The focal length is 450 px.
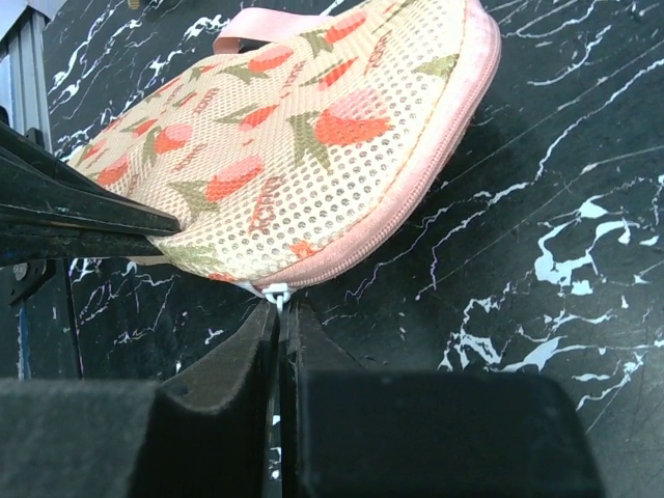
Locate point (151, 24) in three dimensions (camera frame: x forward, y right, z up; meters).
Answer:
(0.416, -0.171, 0.213)

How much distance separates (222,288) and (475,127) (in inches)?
6.90

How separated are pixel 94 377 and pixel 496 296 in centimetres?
28.8

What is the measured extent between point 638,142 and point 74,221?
0.22 m

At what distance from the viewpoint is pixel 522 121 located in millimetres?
220

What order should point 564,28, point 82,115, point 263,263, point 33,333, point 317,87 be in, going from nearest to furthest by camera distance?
point 263,263 → point 317,87 → point 564,28 → point 33,333 → point 82,115

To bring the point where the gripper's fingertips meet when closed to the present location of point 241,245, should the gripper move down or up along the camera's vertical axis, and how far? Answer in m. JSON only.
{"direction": "up", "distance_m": 0.020}

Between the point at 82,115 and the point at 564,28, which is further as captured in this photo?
the point at 82,115

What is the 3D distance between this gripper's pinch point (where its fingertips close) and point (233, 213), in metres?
0.03

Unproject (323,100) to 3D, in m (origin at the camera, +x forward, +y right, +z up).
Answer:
(0.161, -0.003, 0.053)

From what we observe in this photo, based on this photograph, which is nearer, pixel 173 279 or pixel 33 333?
pixel 173 279

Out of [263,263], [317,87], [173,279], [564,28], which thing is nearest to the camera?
[263,263]

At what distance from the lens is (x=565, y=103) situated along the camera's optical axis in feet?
0.70

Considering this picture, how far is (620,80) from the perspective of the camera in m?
0.20

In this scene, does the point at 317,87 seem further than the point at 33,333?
No

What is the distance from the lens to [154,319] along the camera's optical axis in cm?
30.9

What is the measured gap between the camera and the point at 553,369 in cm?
18.7

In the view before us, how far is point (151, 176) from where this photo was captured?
0.18m

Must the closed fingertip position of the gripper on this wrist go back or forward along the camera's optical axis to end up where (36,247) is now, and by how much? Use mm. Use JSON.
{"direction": "back", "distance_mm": 33}

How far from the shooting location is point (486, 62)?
133 millimetres

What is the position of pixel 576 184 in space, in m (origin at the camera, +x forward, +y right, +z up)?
(0.201, 0.106, 0.028)

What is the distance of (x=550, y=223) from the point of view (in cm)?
20.2

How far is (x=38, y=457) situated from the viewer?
2.8 cm

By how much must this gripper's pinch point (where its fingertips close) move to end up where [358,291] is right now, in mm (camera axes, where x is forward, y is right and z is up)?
(90, 30, -3)

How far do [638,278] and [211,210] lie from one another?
165mm

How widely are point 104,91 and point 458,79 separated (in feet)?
1.34

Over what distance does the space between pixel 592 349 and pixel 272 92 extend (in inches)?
6.71
